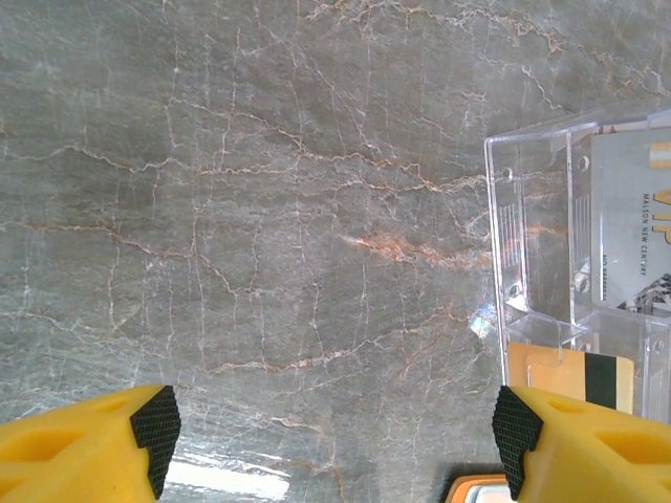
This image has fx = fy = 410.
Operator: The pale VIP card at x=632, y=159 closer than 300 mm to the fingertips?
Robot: Yes.
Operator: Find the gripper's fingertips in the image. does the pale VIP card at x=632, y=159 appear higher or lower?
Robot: Higher.
